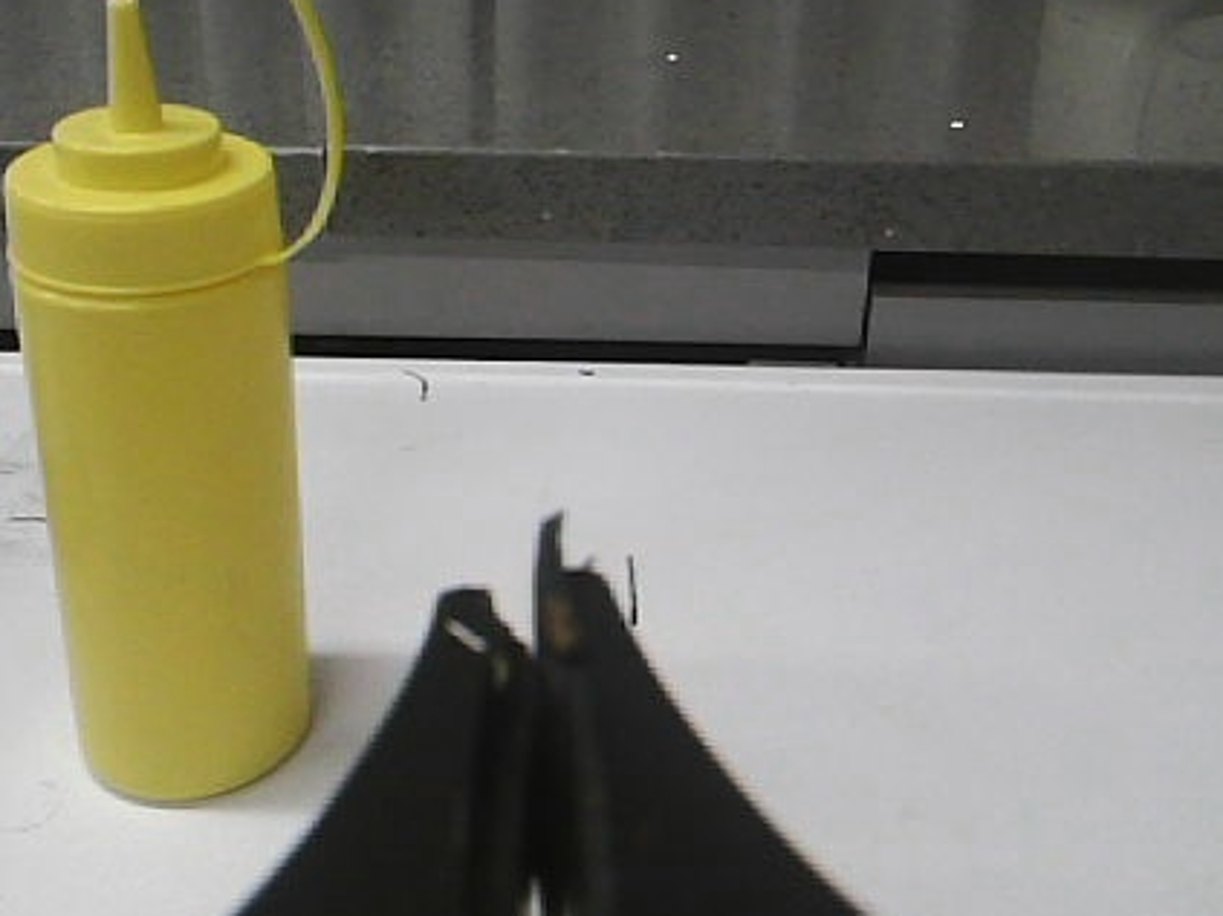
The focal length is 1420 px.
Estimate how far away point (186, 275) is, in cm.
31.3
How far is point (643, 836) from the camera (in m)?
0.076
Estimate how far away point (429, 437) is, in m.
0.547
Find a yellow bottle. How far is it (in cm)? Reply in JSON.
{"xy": [146, 247], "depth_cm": 30.8}
